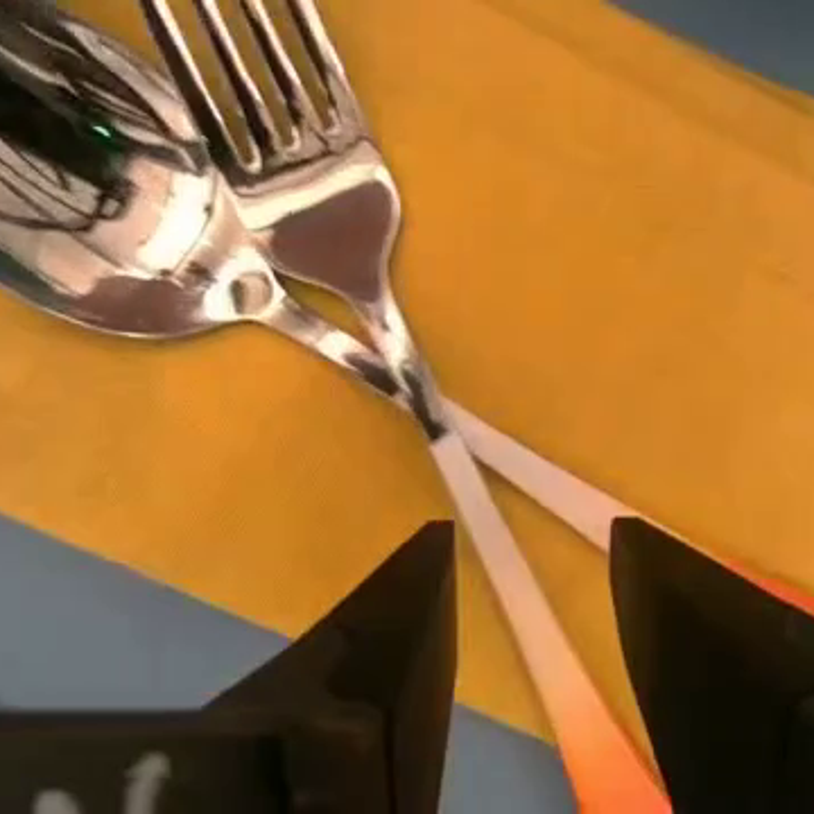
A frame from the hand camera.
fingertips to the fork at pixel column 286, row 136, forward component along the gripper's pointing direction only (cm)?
3.4 cm
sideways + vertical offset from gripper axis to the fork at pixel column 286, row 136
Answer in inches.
left: 1.6 in, up: 2.3 in
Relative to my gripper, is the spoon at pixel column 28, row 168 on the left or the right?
left
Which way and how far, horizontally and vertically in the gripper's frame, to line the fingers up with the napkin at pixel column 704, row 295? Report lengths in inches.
right: 1.3 in, up: 1.2 in
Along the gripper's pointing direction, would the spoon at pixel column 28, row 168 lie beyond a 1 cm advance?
yes
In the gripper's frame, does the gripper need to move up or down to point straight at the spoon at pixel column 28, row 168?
up
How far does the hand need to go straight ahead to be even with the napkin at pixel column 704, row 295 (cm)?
3.3 cm
